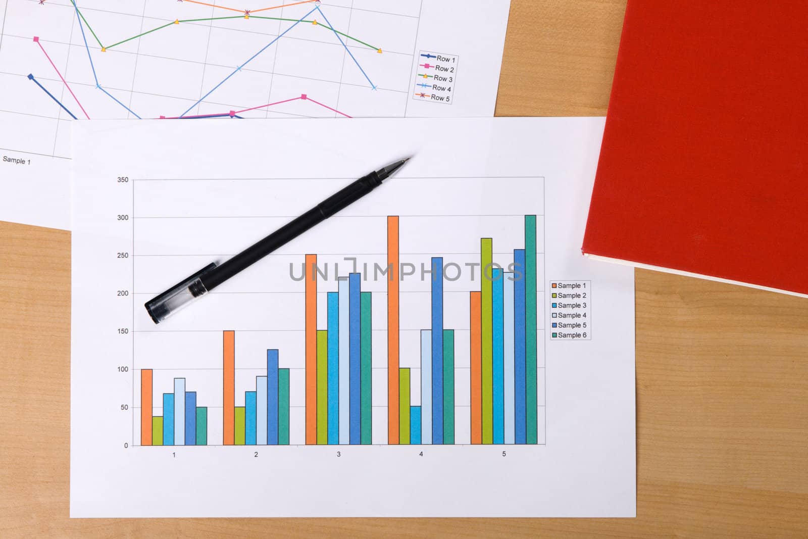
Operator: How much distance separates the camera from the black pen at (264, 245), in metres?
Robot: 0.329 m
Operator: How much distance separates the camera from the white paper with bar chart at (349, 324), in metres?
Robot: 0.334 m
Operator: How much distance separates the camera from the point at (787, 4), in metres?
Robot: 0.308 m
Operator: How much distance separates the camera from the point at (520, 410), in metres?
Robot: 0.331 m
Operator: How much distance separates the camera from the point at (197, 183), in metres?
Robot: 0.333 m
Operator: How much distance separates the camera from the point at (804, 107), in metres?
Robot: 0.308 m
